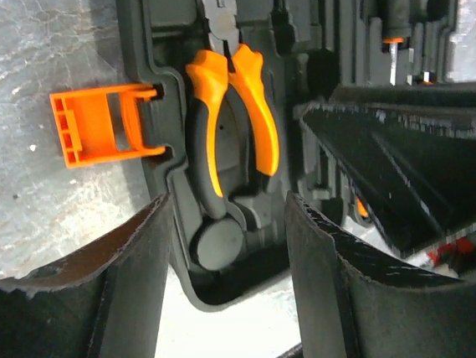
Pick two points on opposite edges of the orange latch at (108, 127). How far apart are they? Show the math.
Physical size ~ 3.5 cm
Opposite edges: (102, 87), (113, 160)
Apparent size = sqrt((113 - 102)**2 + (160 - 87)**2) = 74 px
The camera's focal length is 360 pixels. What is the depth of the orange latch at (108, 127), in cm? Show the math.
Distance from the camera = focal length * physical size / apparent size = 360 * 3.5 / 74 = 17.0 cm
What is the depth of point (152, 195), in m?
0.197
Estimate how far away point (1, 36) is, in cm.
15.7
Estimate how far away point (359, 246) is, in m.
0.091
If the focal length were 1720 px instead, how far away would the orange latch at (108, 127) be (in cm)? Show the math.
Distance from the camera = focal length * physical size / apparent size = 1720 * 3.5 / 74 = 81.4 cm
